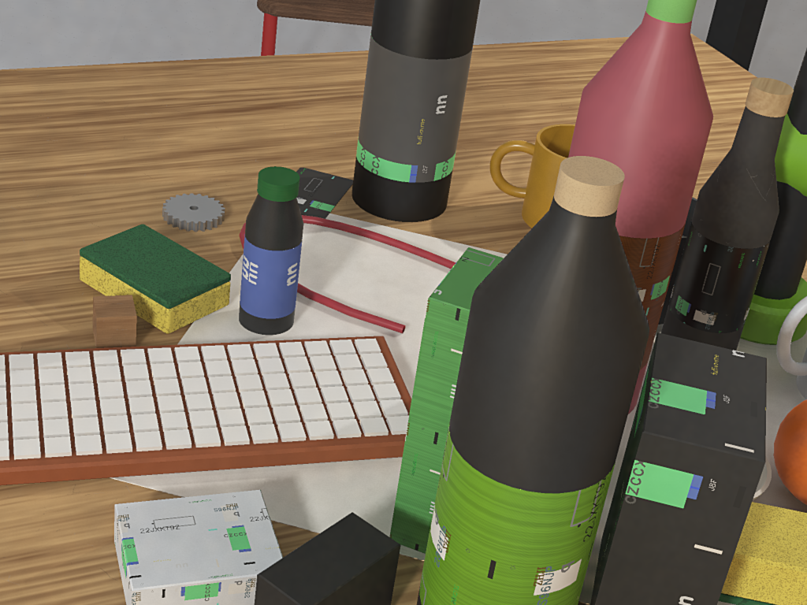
From where this photo was taken, how far away is the cube at (114, 321)? Measure in inches. Leave out the unit.
38.9

what is distance of the point at (158, 207) to the camera
Measure in inches. Leave out the unit.
46.7

How much distance separates the camera from the bottle at (539, 406)? Measure in inches. Leave out the unit.
25.6

